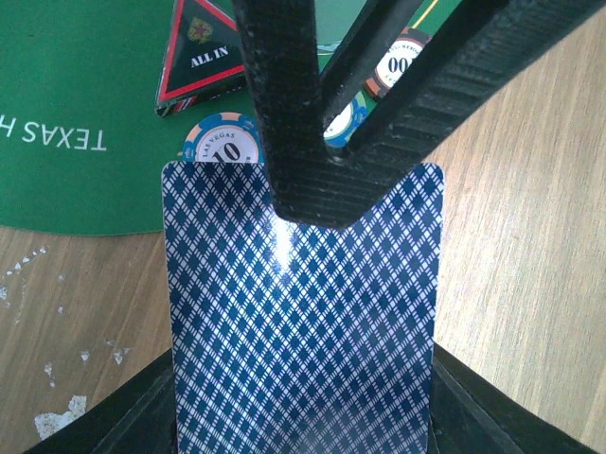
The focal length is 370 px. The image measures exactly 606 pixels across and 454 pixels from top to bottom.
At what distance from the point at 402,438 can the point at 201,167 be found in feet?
0.233

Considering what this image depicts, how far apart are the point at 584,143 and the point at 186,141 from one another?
0.628ft

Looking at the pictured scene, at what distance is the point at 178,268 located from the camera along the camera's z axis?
7.5 cm

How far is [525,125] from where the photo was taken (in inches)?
7.17

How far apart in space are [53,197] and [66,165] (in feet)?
0.056

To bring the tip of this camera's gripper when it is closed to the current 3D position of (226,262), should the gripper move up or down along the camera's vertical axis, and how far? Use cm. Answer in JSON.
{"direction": "up", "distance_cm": 2.8}

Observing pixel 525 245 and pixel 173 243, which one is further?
pixel 525 245

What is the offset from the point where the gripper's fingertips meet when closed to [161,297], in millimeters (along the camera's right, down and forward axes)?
(-67, -3, 81)

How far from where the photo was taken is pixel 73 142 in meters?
0.182

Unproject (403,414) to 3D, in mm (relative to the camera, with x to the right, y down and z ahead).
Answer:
(22, 40, 79)

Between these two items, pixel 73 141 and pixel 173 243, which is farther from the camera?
pixel 73 141

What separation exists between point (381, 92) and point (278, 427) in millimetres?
150

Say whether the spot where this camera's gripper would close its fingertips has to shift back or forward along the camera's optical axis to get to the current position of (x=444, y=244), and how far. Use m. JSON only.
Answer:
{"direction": "forward", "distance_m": 0.082}

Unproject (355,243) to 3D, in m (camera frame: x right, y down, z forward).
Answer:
(0.011, 0.003, 0.074)

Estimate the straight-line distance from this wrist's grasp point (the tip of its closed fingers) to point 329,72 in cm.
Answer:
7.6

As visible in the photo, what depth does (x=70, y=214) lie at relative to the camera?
0.178 metres

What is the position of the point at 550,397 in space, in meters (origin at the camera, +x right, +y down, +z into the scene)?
(0.115, 0.077, 0.170)

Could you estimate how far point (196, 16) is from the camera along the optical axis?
7.00 inches

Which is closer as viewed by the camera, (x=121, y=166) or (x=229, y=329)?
(x=229, y=329)

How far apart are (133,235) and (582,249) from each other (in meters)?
0.216

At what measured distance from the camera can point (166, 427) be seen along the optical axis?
0.075 m

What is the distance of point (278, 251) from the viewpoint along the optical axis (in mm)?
75

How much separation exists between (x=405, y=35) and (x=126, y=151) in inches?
5.81

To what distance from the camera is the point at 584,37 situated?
187 mm

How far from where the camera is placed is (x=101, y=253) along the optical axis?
0.178 meters
